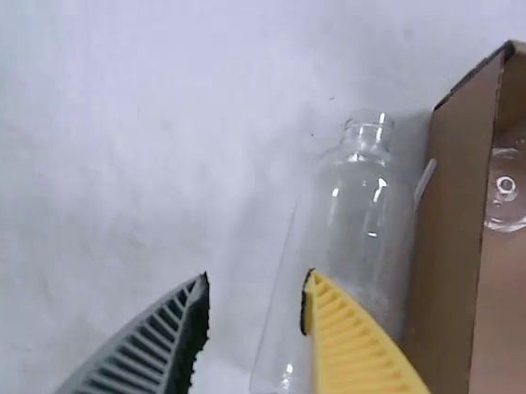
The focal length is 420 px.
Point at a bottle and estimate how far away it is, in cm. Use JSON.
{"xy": [352, 219], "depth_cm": 18.0}
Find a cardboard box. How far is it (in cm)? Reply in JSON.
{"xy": [470, 340], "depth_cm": 12.7}
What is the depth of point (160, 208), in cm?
17.6
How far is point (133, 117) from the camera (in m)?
0.183
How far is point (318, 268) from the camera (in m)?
0.176
